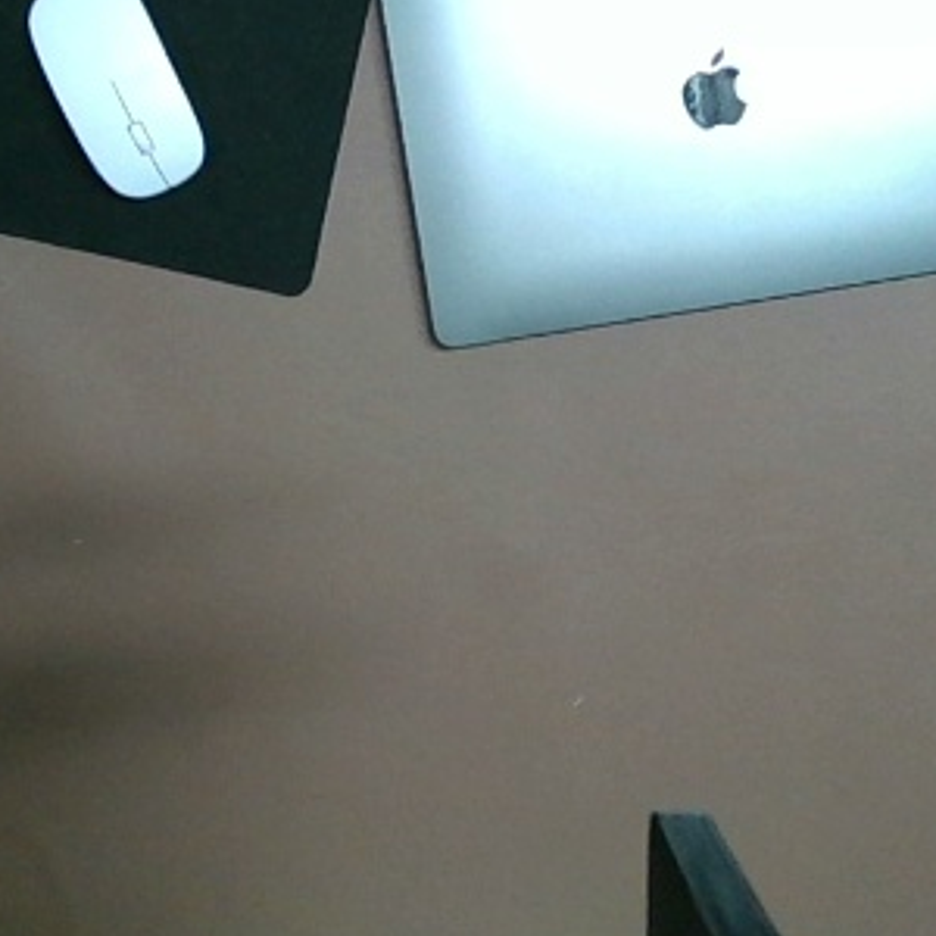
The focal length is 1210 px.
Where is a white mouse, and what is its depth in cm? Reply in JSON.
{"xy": [120, 92], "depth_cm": 57.8}
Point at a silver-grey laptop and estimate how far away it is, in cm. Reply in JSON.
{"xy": [709, 85], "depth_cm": 58.9}
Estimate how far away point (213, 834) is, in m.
0.663
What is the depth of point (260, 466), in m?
0.629
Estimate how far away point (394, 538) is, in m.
0.634
